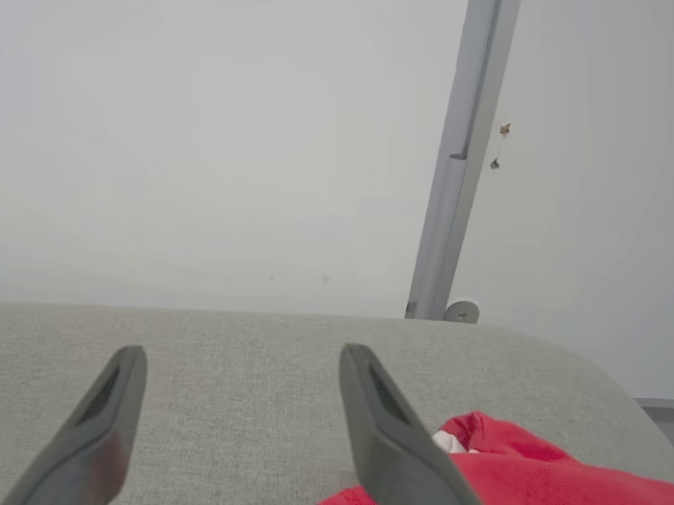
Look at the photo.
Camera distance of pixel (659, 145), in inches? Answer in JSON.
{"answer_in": 24.6}
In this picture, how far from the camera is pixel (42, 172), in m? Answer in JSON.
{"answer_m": 0.476}
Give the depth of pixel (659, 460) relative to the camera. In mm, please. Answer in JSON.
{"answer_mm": 333}
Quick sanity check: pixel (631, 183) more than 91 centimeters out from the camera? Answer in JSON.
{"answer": false}
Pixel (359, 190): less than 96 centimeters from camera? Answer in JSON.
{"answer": true}
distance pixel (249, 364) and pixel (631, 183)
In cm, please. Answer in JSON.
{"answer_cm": 52.5}
